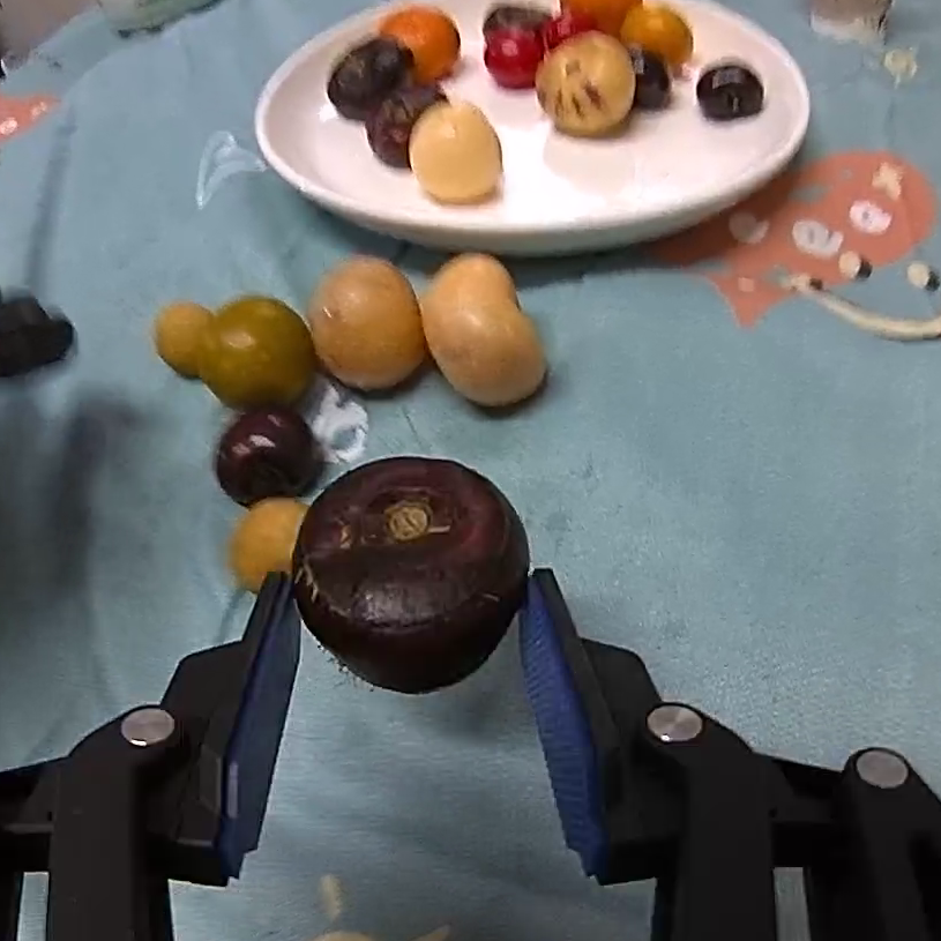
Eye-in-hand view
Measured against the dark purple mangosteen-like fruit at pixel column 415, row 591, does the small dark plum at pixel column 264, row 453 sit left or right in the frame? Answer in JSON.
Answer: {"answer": "left"}
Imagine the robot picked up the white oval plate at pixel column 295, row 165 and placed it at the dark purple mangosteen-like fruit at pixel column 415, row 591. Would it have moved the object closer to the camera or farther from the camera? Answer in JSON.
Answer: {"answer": "closer"}
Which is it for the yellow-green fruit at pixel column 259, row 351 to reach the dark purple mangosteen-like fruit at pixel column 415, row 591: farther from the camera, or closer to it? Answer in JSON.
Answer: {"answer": "closer"}
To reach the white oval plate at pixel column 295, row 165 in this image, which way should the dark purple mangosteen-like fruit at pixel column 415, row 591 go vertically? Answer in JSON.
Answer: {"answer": "up"}
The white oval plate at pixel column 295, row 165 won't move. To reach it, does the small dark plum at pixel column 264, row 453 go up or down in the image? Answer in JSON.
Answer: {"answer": "up"}
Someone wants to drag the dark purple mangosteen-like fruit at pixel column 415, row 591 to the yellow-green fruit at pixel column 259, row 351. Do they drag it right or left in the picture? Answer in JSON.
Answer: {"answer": "left"}
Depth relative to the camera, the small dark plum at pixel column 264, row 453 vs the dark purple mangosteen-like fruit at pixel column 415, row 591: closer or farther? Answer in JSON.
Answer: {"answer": "farther"}
